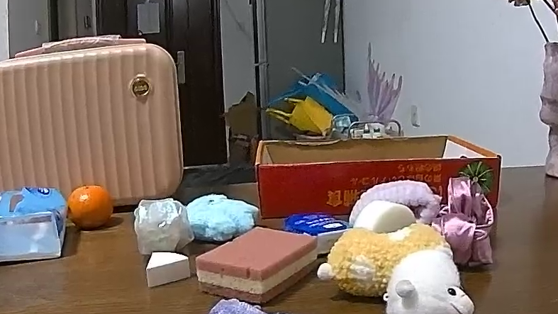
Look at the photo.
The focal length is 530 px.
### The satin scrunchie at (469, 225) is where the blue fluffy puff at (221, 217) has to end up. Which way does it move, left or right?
right

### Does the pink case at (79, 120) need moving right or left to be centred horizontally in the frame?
right

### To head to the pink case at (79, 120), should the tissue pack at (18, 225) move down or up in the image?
up

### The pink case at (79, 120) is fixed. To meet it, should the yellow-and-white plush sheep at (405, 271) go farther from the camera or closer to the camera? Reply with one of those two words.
farther

